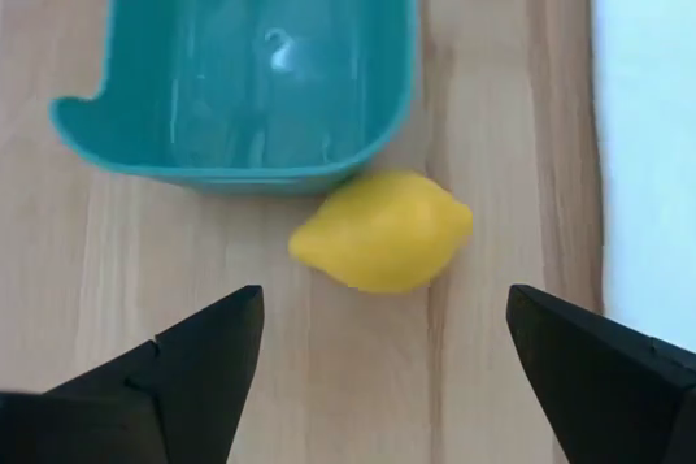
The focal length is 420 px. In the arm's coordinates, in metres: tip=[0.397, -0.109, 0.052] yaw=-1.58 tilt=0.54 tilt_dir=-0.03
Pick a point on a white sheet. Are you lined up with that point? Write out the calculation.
White sheet: pixel (678, 43)
Going straight down, the gripper lands at: (375, 310)
Gap right in the picture ≈ 0.123 m
Gap up in the picture ≈ 0.106 m
Picture right, in the arm's axes = (cos(yaw), sin(yaw)) = (cos(-1.58), sin(-1.58)) = (-0.009, -1.000)
Picture up, in the arm's axes = (-sin(yaw), cos(yaw)) = (1.000, -0.009)
Move = gap right * picture right + gap up * picture up = 0.123 * (-0.009, -1.000) + 0.106 * (1.000, -0.009) = (0.105, -0.124) m
New position = tip + move = (0.397, -0.109) + (0.105, -0.124) = (0.502, -0.233) m
Distance to move = sqrt(0.105^2 + (-0.124)^2) = 0.162 m
Lined up (within 0.02 m)? 0.162 >= 0.02, so no
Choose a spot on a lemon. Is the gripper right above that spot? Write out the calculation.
Lemon: pixel (387, 230)
Going straight down, the gripper lands at: (375, 310)
Gap right in the picture ≈ 0.001 m
Gap up in the picture ≈ 0.024 m
Picture right, in the arm's axes = (cos(yaw), sin(yaw)) = (cos(-1.58), sin(-1.58)) = (-0.009, -1.000)
Picture up, in the arm's axes = (-sin(yaw), cos(yaw)) = (1.000, -0.009)
Move = gap right * picture right + gap up * picture up = 0.001 * (-0.009, -1.000) + 0.024 * (1.000, -0.009) = (0.024, -0.001) m
New position = tip + move = (0.397, -0.109) + (0.024, -0.001) = (0.421, -0.110) m
Distance to move = sqrt(0.024^2 + (-0.001)^2) = 0.024 m
Lined up (within 0.02 m)? 0.024 >= 0.02, so no
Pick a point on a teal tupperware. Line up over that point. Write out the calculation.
Teal tupperware: pixel (251, 102)
Going straight down, the gripper lands at: (375, 310)
Gap right in the picture ≈ -0.051 m
Gap up in the picture ≈ 0.085 m
Picture right, in the arm's axes = (cos(yaw), sin(yaw)) = (cos(-1.58), sin(-1.58)) = (-0.009, -1.000)
Picture up, in the arm's axes = (-sin(yaw), cos(yaw)) = (1.000, -0.009)
Move = gap right * picture right + gap up * picture up = -0.051 * (-0.009, -1.000) + 0.085 * (1.000, -0.009) = (0.085, 0.050) m
New position = tip + move = (0.397, -0.109) + (0.085, 0.050) = (0.482, -0.059) m
Distance to move = sqrt(0.085^2 + 0.050^2) = 0.099 m
Lined up to begin with (within 0.02 m)? 0.099 >= 0.02, so no
